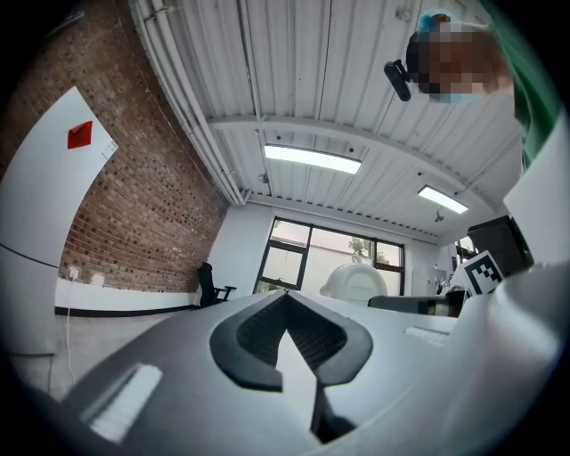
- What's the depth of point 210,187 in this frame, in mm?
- 2338 millimeters.
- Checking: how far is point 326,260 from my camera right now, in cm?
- 290.5 centimeters.
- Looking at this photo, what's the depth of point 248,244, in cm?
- 283.9 centimeters.
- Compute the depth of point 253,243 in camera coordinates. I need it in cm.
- 285.1 centimeters.
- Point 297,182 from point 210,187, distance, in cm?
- 166.9 centimeters.
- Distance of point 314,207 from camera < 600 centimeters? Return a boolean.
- True
